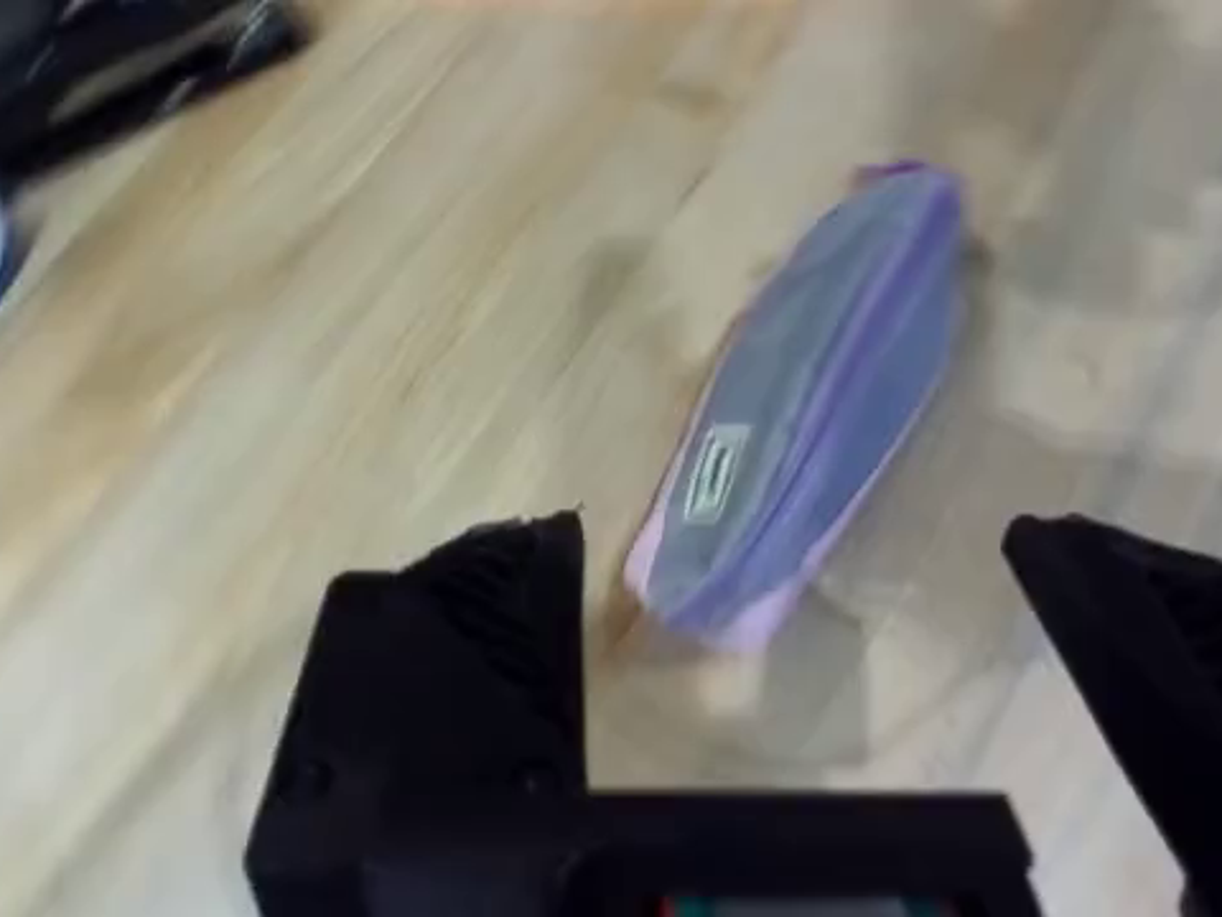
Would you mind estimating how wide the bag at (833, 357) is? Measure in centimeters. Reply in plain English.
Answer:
To grasp the bag at (833, 357), the gripper must open about 8.1 centimeters.
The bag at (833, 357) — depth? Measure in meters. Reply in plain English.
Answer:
Along the camera's viewing axis, the bag at (833, 357) is 0.349 meters out.
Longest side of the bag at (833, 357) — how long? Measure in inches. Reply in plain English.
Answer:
The overall length of the bag at (833, 357) works out to 8.2 inches.
